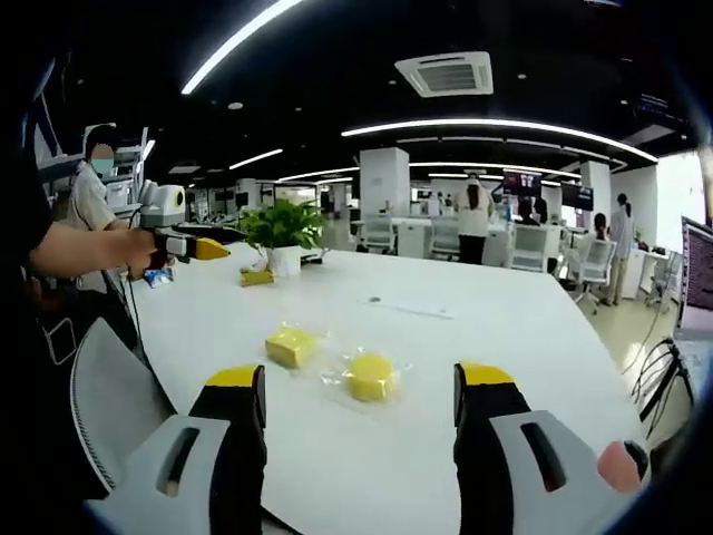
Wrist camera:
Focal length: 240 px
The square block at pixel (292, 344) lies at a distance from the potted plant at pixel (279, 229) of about 55 centimeters.
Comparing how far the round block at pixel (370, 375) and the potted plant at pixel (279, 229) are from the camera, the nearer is the round block.
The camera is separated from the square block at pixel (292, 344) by 41 centimeters.
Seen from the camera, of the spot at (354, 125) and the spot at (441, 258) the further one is the spot at (354, 125).
